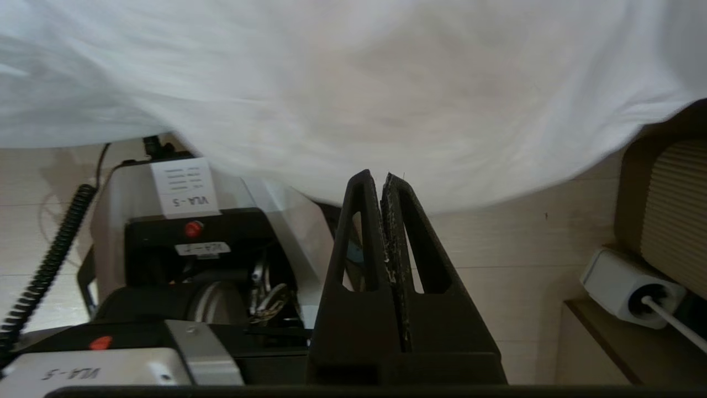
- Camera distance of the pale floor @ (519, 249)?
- ~34.0 in
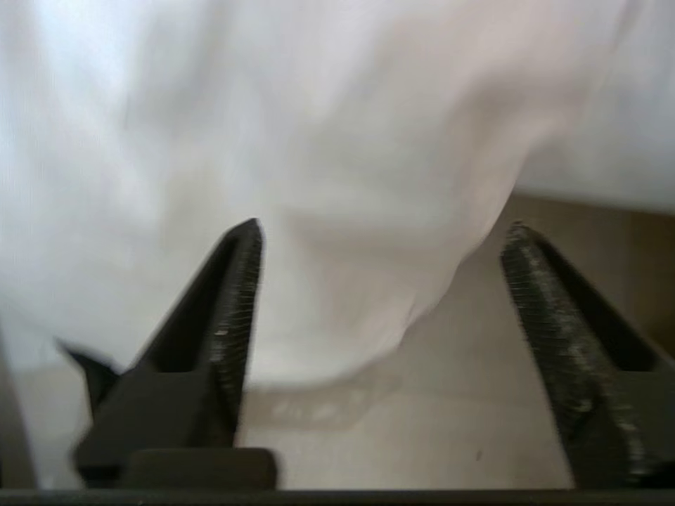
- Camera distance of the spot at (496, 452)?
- ~27.3 in
